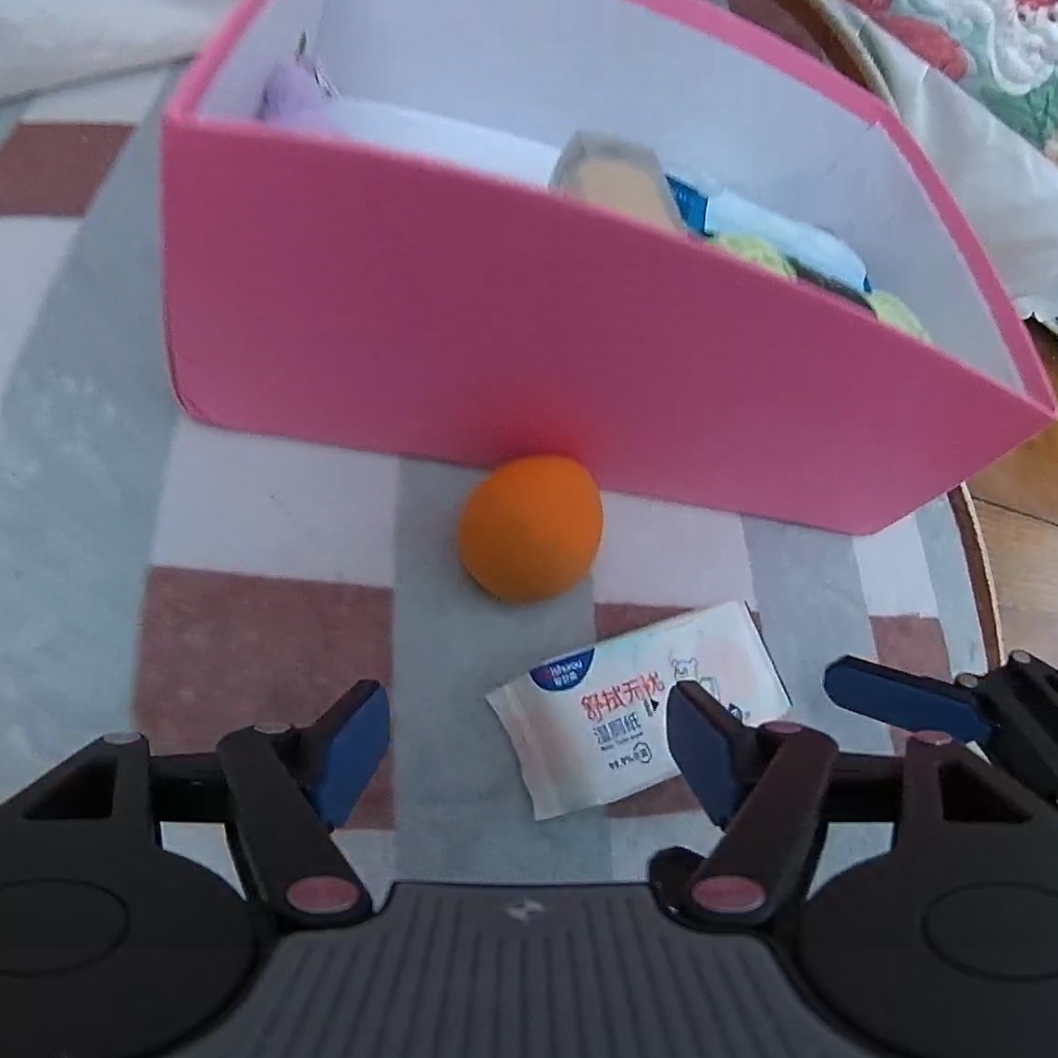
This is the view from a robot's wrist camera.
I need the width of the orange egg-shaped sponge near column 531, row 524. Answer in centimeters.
I'd estimate 4.1 centimeters.

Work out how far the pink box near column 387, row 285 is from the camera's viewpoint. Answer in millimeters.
Somewhere near 150 millimeters.

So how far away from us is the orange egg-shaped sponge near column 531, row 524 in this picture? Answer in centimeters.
18.8 centimeters.

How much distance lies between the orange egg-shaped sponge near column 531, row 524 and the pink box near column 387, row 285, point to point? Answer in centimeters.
Just about 7.5 centimeters.

